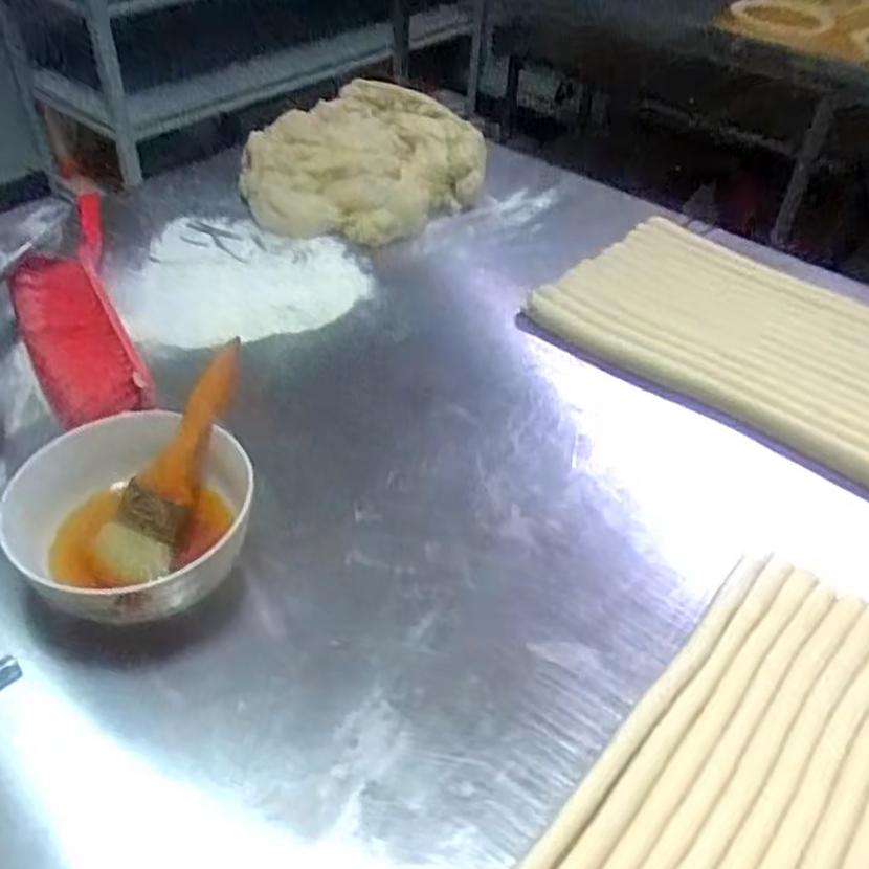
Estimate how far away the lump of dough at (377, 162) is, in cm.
89.0
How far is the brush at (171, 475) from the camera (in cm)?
54.9
